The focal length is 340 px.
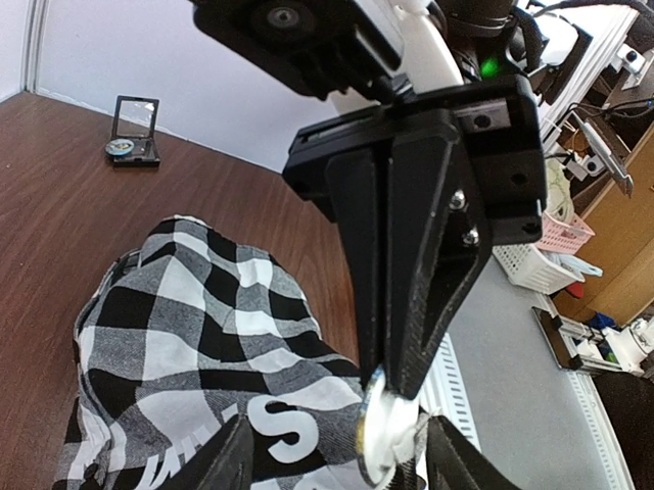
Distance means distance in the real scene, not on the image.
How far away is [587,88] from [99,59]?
3.097ft

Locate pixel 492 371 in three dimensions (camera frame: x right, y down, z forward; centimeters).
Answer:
(23.3, 17.2, 46.0)

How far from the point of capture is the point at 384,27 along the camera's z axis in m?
0.071

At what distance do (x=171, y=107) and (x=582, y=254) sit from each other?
3.012 metres

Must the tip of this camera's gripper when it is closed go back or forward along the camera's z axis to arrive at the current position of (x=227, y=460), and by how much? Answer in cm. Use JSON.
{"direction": "back", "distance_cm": 2.3}

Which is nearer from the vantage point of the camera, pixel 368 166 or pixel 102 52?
pixel 368 166

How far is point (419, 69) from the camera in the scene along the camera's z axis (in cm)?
10.7

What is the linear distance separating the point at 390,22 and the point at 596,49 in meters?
0.719

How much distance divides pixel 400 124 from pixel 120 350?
21.7cm

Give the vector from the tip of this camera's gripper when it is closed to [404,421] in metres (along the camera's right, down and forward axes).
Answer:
(0.020, -0.001, 0.005)

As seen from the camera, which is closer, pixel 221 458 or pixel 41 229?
pixel 221 458

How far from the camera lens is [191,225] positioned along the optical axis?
335 millimetres

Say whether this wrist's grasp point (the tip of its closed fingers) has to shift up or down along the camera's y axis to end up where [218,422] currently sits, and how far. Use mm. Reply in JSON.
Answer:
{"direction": "down", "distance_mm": 26}

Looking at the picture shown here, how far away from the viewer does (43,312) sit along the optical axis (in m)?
0.230

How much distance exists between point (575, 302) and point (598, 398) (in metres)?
2.057

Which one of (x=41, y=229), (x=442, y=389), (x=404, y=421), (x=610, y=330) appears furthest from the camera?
(x=610, y=330)

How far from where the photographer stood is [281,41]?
0.074 metres

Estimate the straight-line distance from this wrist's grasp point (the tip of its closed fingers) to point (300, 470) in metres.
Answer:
0.040

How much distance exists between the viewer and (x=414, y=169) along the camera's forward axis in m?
0.099

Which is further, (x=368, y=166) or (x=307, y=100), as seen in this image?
(x=307, y=100)

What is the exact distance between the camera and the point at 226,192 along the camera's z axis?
485 mm

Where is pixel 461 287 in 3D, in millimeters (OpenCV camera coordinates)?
(46, 11, 120)

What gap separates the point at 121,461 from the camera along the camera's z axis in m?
0.149

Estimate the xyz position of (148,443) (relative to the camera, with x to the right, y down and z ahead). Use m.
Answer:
(-0.106, 0.107, 0.156)

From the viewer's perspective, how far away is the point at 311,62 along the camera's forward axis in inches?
3.21

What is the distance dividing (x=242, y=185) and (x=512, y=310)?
1.823ft

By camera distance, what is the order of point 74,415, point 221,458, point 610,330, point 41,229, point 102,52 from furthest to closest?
point 610,330 > point 102,52 > point 41,229 > point 74,415 > point 221,458
